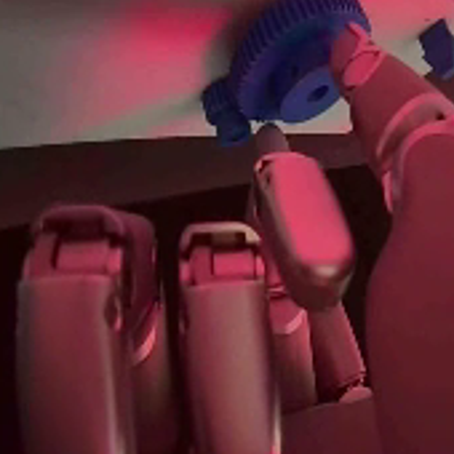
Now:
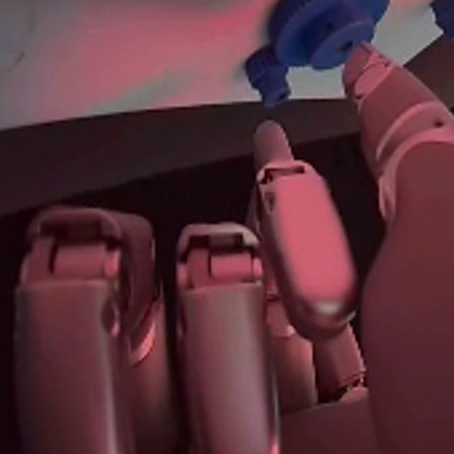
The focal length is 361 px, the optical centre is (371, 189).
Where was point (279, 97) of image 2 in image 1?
[237, 136]
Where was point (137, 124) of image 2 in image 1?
[87, 154]
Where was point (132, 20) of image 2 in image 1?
[58, 42]
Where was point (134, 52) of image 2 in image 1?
[67, 78]
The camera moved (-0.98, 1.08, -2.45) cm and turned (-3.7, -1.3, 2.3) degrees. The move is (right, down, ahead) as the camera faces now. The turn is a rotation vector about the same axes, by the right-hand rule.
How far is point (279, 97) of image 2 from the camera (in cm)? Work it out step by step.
Same point in image 1: (237, 136)
Lens distortion: too large to triangulate
Depth ≈ 18.1 cm
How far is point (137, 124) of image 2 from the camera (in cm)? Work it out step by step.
Same point in image 1: (87, 154)
Lens distortion: too large to triangulate
Depth ≈ 17.3 cm
